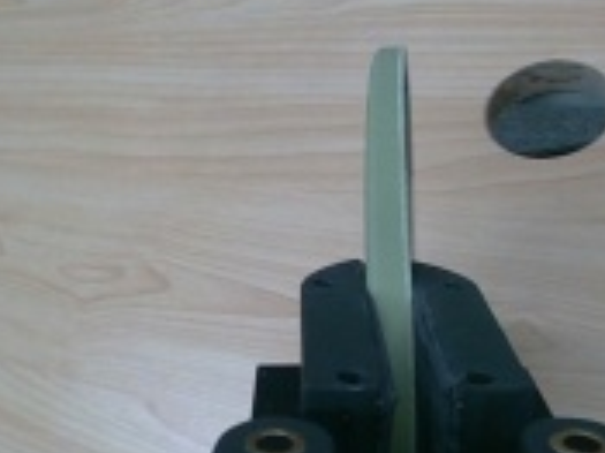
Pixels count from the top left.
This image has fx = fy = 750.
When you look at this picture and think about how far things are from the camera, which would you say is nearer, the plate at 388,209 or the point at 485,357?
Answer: The point at 485,357
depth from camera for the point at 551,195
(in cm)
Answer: 27.5 centimeters
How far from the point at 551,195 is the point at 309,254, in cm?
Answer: 9.4 centimeters
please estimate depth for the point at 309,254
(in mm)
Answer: 298 millimeters
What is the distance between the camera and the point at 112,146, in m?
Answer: 0.376 meters
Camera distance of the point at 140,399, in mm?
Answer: 288 millimeters
